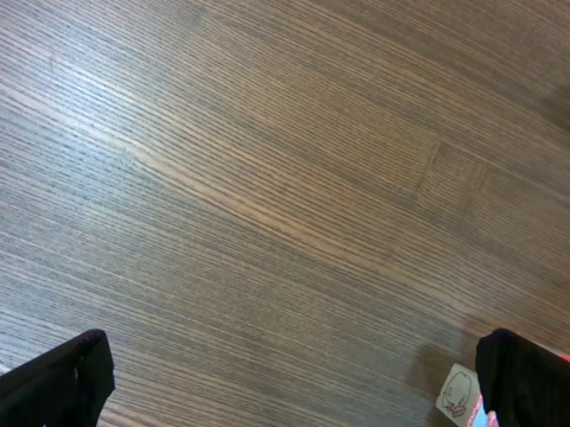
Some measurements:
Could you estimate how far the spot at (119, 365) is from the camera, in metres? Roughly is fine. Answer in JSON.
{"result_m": 0.21}
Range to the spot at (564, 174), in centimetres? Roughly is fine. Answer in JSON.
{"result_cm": 25}
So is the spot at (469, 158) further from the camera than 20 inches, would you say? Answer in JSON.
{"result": false}
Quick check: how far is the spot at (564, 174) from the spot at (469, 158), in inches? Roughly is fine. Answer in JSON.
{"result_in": 3}
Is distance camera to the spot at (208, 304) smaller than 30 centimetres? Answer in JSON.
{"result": true}
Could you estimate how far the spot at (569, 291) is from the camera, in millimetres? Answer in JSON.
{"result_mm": 251}
